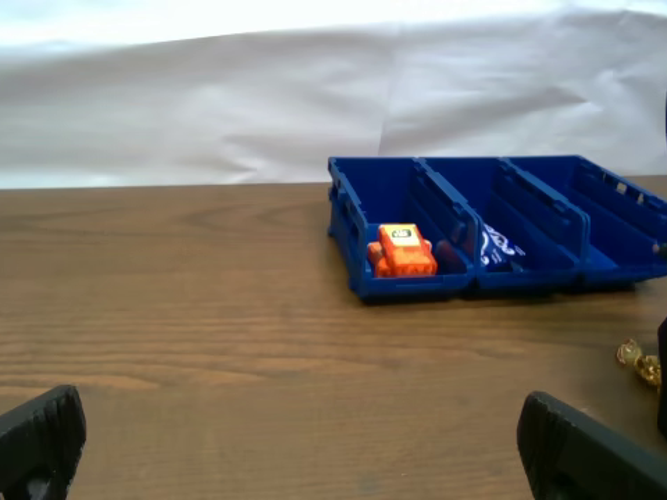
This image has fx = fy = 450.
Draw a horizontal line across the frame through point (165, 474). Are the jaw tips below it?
no
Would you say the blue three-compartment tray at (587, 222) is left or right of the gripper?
right
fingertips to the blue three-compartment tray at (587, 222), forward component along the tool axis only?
11.7 inches
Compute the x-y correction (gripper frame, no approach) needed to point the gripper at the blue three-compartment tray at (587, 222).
right by 9.2 inches / down by 2.9 inches
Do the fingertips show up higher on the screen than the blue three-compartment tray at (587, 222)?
no
